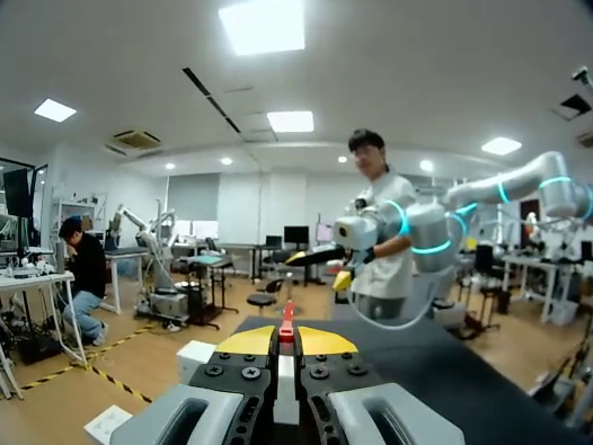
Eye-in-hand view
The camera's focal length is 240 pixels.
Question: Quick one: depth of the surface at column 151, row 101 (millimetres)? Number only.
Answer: 2227

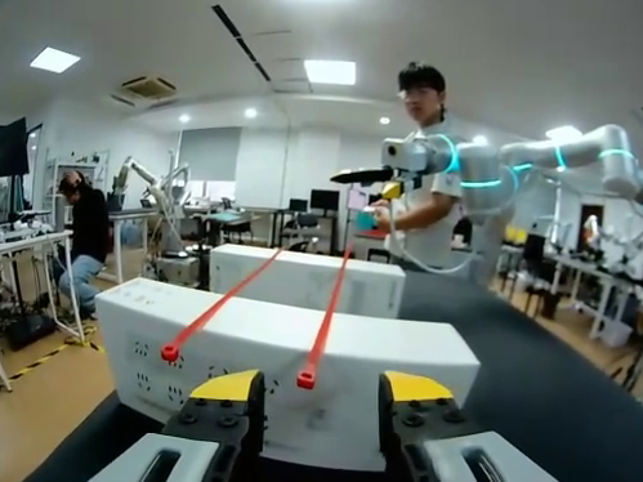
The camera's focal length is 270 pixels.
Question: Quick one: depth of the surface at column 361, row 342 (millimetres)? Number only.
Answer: 154

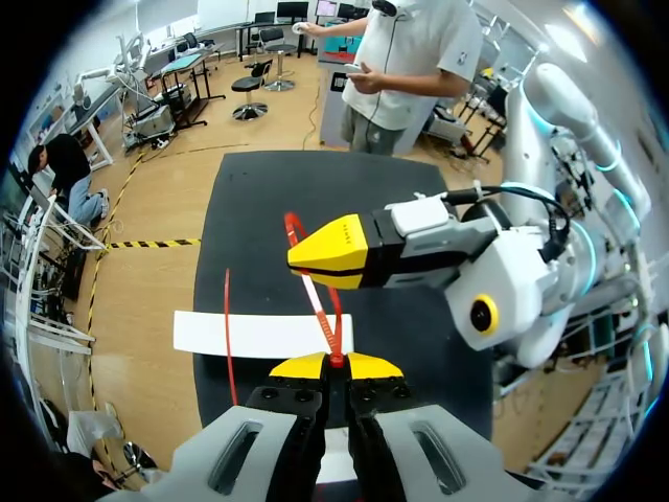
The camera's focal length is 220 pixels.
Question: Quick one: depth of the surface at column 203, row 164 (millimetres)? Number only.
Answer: 1427

